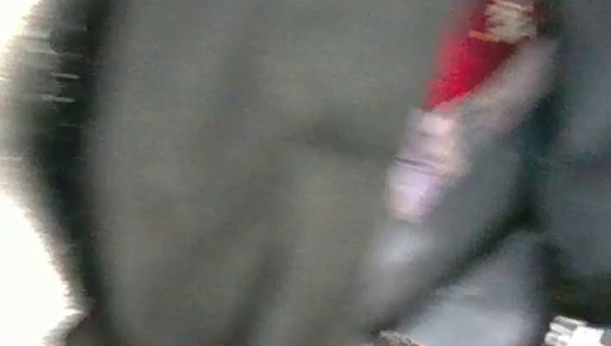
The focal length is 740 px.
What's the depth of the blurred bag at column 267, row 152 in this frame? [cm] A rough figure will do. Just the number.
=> 26
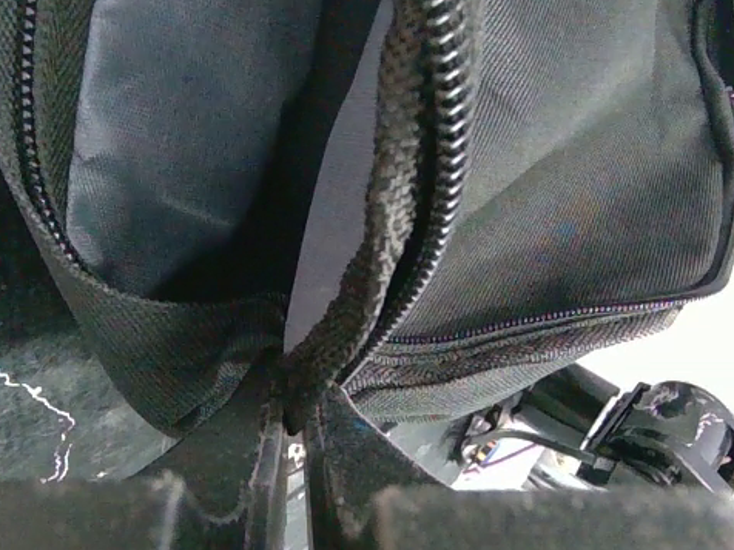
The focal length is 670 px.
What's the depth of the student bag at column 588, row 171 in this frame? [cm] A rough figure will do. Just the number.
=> 25
